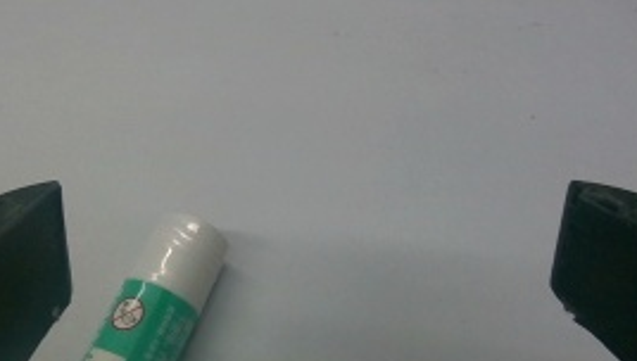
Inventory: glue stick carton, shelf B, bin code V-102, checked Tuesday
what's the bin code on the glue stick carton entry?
V-102

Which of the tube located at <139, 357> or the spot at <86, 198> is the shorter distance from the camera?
the tube located at <139, 357>

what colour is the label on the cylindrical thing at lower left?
The label is green with white markings.

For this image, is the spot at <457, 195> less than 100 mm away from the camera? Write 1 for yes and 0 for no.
0

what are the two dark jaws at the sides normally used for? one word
Gripping

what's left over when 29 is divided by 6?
5 left over

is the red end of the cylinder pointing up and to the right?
That end is white, not red.

